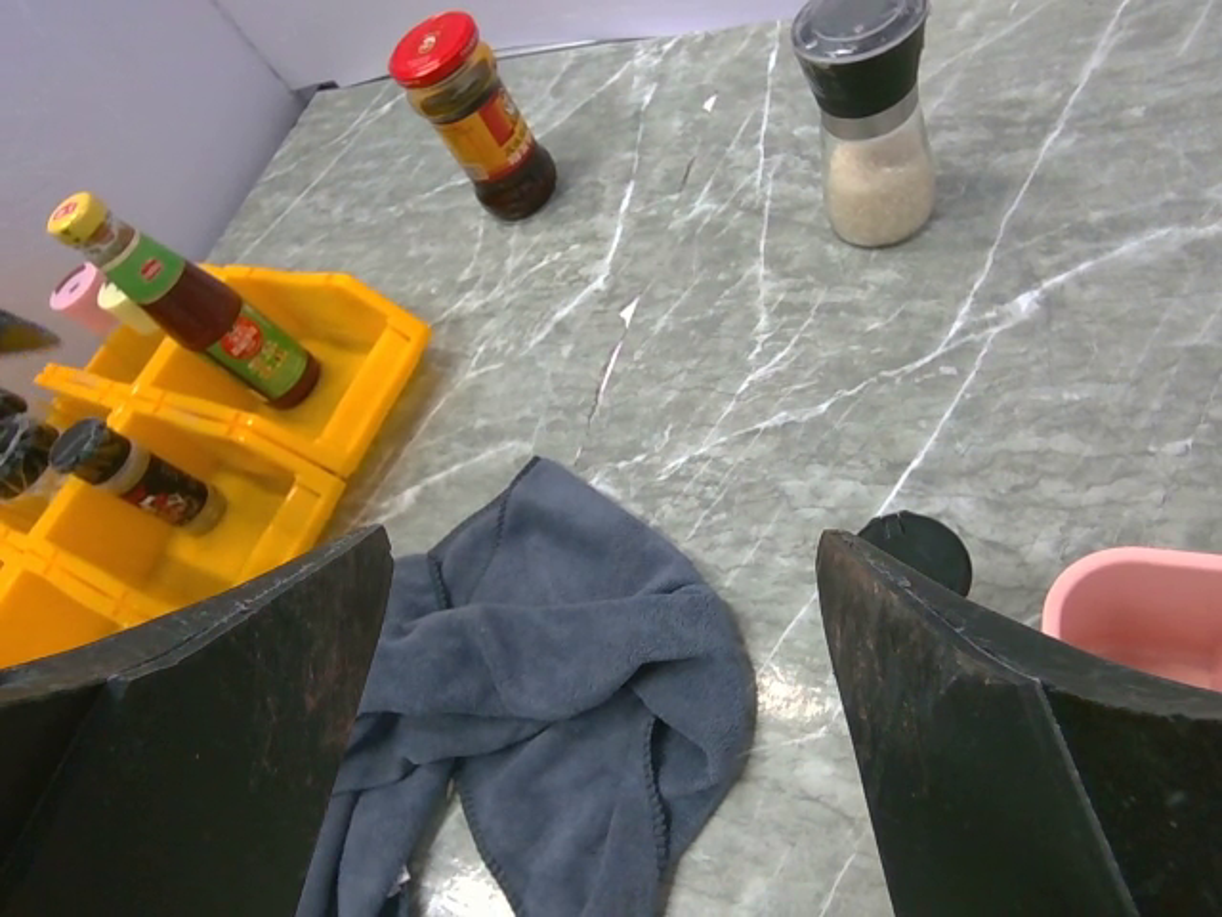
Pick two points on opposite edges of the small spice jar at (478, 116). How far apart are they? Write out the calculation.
True size: about 5.4 cm
Endpoints: (444, 141), (508, 96)
Size in pixels = sqrt((508 - 444)^2 + (141 - 96)^2) = 78 px
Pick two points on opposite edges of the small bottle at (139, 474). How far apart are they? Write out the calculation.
True size: about 3.6 cm
Endpoints: (127, 502), (150, 453)
Size in pixels = sqrt((150 - 127)^2 + (502 - 453)^2) = 54 px
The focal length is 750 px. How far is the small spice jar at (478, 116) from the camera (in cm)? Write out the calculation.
Depth = focal length * true size / size in pixels = 750 * 5.4 / 78 = 51.9 cm
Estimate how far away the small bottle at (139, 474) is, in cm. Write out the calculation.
Depth = focal length * true size / size in pixels = 750 * 3.6 / 54 = 50.0 cm
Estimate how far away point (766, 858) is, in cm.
31.8
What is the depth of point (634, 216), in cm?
53.9
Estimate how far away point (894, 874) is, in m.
0.106
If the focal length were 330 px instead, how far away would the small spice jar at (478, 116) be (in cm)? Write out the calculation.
Depth = focal length * true size / size in pixels = 330 * 5.4 / 78 = 22.8 cm
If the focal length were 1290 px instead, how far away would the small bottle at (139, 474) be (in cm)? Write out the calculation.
Depth = focal length * true size / size in pixels = 1290 * 3.6 / 54 = 86.0 cm
